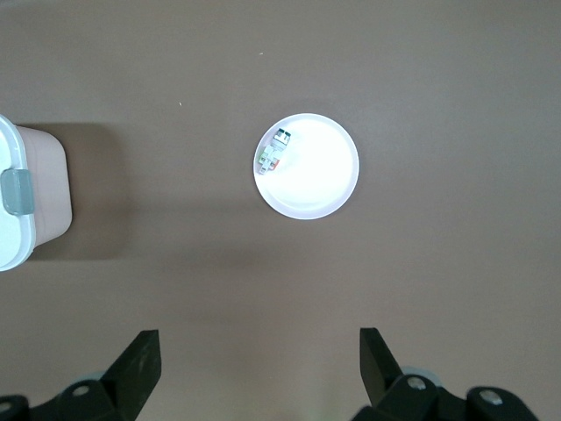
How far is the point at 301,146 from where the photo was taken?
1.981 ft

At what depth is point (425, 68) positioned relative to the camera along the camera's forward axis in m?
0.580

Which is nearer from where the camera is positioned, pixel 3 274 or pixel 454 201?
pixel 454 201

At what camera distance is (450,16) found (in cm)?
56.6

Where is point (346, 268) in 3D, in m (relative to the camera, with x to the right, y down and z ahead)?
(0.120, 0.107, 0.637)

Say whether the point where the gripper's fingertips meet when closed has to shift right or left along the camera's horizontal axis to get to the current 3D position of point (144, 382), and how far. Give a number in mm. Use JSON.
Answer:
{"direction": "left", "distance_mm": 43}

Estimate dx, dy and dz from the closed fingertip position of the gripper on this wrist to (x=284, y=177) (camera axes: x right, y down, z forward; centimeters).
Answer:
(1.4, -12.2, 45.1)

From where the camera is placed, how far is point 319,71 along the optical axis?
0.588m

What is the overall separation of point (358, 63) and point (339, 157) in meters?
0.164

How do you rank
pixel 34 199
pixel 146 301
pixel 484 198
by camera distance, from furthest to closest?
pixel 146 301 → pixel 484 198 → pixel 34 199

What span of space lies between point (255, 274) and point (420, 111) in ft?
1.374

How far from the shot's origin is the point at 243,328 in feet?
2.173

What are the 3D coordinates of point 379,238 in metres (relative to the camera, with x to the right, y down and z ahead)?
(0.178, 0.048, 0.627)

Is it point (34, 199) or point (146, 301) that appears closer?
point (34, 199)

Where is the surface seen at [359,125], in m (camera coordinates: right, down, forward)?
(0.136, -0.152, 0.598)

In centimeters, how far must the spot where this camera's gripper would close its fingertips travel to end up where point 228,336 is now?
54.4

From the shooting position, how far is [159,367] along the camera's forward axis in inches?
5.97

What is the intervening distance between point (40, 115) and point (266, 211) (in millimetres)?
449

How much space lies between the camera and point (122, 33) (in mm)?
590

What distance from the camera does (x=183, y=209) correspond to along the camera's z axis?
632 mm

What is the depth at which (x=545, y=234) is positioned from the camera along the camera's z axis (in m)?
0.614

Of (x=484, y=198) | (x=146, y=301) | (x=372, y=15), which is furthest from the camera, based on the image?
(x=146, y=301)

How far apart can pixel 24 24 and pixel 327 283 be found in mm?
714

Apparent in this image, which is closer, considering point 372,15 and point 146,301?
point 372,15

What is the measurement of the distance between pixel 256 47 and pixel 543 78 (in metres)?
0.496

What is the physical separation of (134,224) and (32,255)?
0.712ft

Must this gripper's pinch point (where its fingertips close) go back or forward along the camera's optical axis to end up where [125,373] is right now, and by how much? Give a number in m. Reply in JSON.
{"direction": "back", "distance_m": 0.047}
